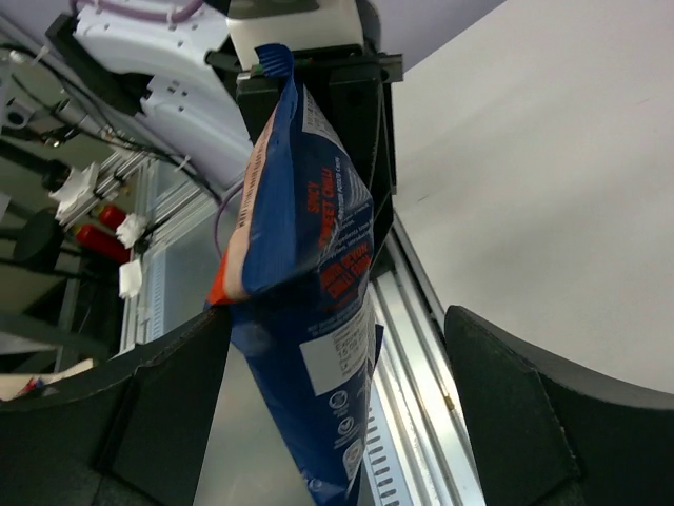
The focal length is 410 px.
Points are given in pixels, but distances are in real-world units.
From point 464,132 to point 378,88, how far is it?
18.51 inches

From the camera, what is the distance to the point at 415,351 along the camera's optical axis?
48.4cm

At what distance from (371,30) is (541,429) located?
25.3cm

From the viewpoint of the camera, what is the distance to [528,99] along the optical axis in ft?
1.87

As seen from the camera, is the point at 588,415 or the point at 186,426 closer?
the point at 588,415

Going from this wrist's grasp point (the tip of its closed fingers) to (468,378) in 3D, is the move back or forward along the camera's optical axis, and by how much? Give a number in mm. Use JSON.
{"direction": "back", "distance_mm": 28}

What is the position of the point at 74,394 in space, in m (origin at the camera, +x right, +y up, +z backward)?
(-0.045, -0.023, -0.069)

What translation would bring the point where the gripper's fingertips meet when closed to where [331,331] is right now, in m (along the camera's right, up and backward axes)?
(-0.002, -0.008, -0.002)

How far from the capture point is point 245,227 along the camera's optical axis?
133 mm

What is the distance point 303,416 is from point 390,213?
0.443 ft

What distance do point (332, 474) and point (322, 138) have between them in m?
0.15

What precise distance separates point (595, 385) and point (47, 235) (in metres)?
2.24

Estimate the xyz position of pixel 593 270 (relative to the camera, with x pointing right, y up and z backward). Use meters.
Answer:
(0.261, -0.013, -0.423)

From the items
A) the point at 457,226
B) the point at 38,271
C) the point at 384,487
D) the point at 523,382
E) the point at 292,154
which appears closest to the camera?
the point at 523,382

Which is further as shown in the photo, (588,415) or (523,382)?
(523,382)

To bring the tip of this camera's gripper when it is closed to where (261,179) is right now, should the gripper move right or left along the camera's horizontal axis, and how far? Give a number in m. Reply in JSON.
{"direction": "left", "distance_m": 0.025}

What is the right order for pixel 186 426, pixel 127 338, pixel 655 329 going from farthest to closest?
pixel 127 338 > pixel 655 329 > pixel 186 426

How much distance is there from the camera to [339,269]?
0.15 m

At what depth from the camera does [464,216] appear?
537mm

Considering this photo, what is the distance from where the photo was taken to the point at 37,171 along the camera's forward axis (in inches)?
47.91

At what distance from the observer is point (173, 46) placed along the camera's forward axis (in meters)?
0.34

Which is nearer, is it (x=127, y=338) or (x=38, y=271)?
(x=127, y=338)

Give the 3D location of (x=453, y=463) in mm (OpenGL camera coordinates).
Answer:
(112, -205, -408)

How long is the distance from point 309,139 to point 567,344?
0.37 metres

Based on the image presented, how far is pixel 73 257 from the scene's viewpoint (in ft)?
7.06

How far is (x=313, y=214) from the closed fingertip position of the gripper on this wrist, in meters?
0.04

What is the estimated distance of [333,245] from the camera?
0.467ft
